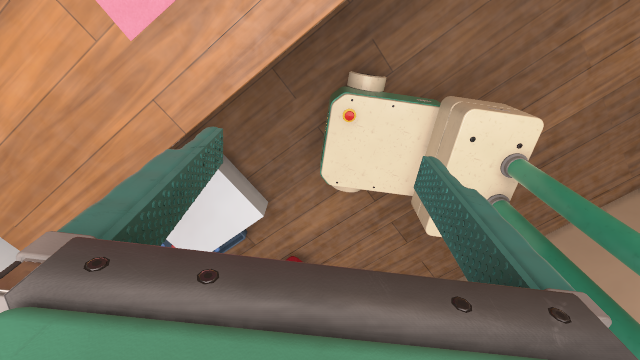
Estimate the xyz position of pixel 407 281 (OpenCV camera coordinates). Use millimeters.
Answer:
(22, 25, 78)

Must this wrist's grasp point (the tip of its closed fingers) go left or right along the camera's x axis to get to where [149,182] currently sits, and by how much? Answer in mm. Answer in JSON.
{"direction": "left", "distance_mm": 68}

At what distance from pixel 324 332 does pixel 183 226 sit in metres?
1.489

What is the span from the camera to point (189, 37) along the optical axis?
52.1 centimetres

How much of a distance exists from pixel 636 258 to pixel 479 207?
65.0cm

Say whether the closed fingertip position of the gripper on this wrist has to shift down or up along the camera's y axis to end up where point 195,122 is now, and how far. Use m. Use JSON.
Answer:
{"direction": "up", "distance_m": 0.092}

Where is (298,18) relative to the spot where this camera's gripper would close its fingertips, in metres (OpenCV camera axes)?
(-0.036, -0.247, 0.301)

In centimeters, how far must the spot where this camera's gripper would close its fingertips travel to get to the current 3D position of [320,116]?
114.5

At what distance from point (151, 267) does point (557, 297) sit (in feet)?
0.326

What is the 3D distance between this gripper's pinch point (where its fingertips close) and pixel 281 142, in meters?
1.188

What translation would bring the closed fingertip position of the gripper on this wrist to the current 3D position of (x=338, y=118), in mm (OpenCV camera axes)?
(63, -202, 897)

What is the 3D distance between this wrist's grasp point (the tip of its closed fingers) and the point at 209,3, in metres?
0.433

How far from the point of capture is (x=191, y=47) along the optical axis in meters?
0.528

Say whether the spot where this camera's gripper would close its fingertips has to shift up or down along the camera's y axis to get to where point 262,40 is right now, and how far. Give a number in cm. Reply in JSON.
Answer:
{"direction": "up", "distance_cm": 21.7}

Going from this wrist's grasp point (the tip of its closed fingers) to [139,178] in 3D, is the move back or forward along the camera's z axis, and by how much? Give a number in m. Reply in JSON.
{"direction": "back", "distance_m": 0.082}

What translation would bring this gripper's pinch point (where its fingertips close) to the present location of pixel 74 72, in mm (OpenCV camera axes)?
(-427, -172, 338)

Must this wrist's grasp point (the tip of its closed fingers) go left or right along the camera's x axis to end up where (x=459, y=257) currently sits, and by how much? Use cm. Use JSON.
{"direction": "right", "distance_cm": 6.2}

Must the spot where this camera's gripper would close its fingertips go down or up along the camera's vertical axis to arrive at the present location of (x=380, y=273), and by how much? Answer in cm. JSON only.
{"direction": "down", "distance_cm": 3.7}

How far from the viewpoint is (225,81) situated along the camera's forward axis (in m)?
0.551

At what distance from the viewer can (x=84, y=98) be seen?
0.565 m
